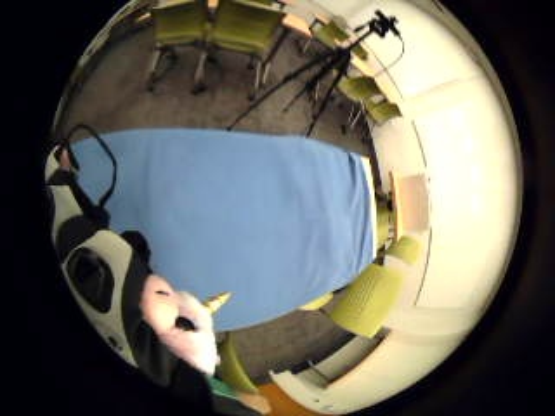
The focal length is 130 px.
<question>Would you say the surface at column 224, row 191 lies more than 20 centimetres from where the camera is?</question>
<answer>Yes.</answer>
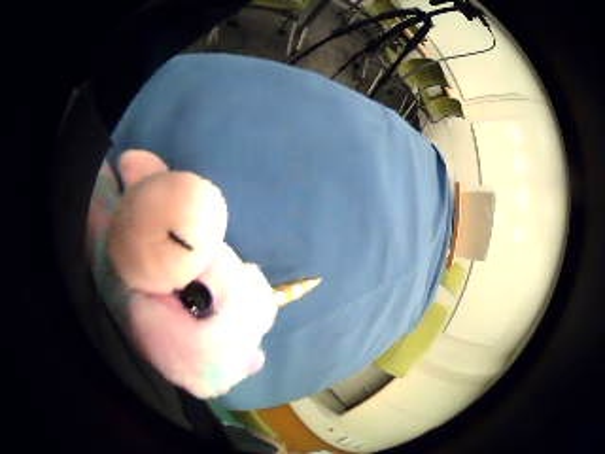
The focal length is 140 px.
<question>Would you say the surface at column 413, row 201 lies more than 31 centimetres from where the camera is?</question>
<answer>No.</answer>
